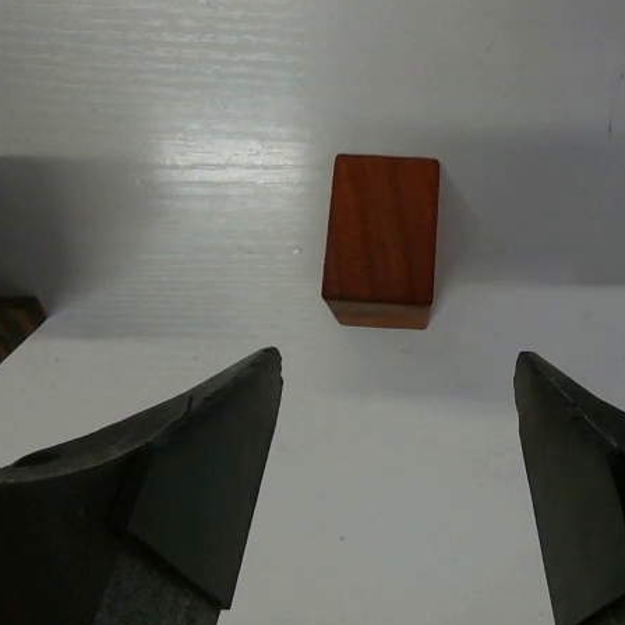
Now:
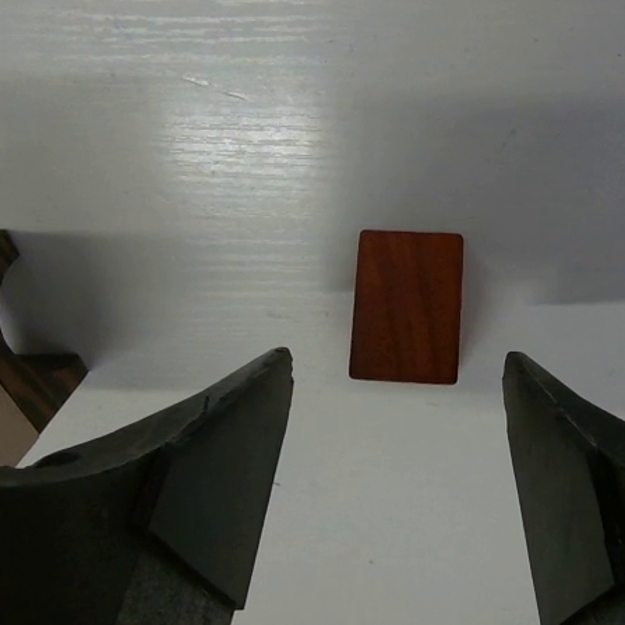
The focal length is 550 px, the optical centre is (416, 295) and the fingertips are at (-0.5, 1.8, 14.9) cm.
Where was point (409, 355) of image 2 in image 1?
[384, 275]
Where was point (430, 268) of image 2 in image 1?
[406, 191]
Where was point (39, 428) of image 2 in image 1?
out of view
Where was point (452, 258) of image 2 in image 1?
[428, 182]
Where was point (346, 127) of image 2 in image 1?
[325, 42]
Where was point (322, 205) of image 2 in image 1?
[298, 127]
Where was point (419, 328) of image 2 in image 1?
[394, 244]
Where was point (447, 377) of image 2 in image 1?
[422, 297]
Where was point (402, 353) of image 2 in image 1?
[376, 274]
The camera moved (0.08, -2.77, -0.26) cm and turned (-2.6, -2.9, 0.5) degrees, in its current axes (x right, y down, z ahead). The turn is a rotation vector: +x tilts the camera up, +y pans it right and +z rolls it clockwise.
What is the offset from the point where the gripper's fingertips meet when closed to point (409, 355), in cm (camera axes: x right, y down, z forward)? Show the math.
Same point in image 1: (384, 275)
Lens distortion: small
Without the rotation = (384, 275) rotated by (2.6, 2.9, -0.5) degrees = (412, 250)
Parallax in y = 250 - 355 = -105 px
Pixels from centre = 250 - 295 = -45 px
Depth = (focal length * move down - pixels from centre * move ahead) / parallax = (550 * (-2.77) - (-45) * (-0.26)) / (-105) = (-1523.5 - 11.7) / (-105) = -1535.2 / (-105) = 14.6 cm
Right of the camera = (x - centre x) * depth / focal length = (409 - 416) * 14.6 / 550 = -0.2 cm
Down from the camera = (y - centre y) * depth / focal length = (355 - 295) * 14.6 / 550 = 1.6 cm
Offset = (right, down, depth) - fingertips = (-0.2, 1.6, 14.6) - (-0.5, 1.8, 14.9) = (0.3, -0.2, -0.3) cm
Would the fingertips close on that exact spot? yes
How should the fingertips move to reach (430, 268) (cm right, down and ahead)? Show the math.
Same point in image 1: (406, 191)
Lens distortion: small
Without the rotation = (406, 191) rotated by (2.6, 2.9, -0.5) degrees = (433, 165)
Parallax in y = 165 - 268 = -103 px
Pixels from centre = 165 - 295 = -130 px
Depth = (focal length * move down - pixels from centre * move ahead) / parallax = (550 * (-2.77) - (-130) * (-0.26)) / (-103) = (-1523.5 - 33.8) / (-103) = -1557.3 / (-103) = 15.1 cm
Right of the camera = (x - centre x) * depth / focal length = (430 - 416) * 15.1 / 550 = 0.4 cm
Down from the camera = (y - centre y) * depth / focal length = (268 - 295) * 15.1 / 550 = -0.7 cm
Offset = (right, down, depth) - fingertips = (0.4, -0.7, 15.1) - (-0.5, 1.8, 14.9) = (0.9, -2.5, 0.2) cm
Would the fingertips close on that exact spot? no
